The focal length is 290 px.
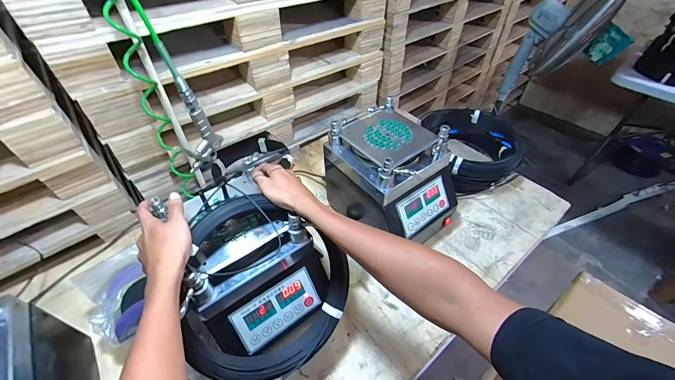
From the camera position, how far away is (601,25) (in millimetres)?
1167

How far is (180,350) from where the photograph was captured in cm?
30.3

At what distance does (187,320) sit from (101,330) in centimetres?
26.9

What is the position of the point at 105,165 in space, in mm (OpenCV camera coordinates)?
(-741, -78, 937)

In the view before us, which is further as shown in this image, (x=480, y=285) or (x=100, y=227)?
(x=100, y=227)

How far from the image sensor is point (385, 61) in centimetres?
127.4

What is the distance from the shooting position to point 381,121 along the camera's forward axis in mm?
710

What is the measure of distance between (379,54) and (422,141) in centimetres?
70.9

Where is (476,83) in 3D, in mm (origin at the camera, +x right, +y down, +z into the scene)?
(935, -713, 1969)

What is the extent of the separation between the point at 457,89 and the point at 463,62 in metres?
0.267

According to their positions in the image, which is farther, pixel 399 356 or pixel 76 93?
pixel 76 93

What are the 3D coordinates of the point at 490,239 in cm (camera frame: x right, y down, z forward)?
(42.0, 13.6, 80.4)

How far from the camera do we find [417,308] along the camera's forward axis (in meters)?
0.350

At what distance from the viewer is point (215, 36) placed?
1017 mm

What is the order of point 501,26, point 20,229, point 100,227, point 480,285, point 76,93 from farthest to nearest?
point 501,26
point 100,227
point 20,229
point 76,93
point 480,285

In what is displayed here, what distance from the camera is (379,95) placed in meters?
1.377

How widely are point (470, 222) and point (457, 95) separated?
1.443 metres

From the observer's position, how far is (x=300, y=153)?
3.526ft

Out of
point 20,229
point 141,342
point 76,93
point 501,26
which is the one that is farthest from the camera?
point 501,26

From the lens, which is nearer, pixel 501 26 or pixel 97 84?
pixel 97 84

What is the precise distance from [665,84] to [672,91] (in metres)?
0.047

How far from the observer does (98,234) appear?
0.918m

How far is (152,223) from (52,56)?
1.701ft
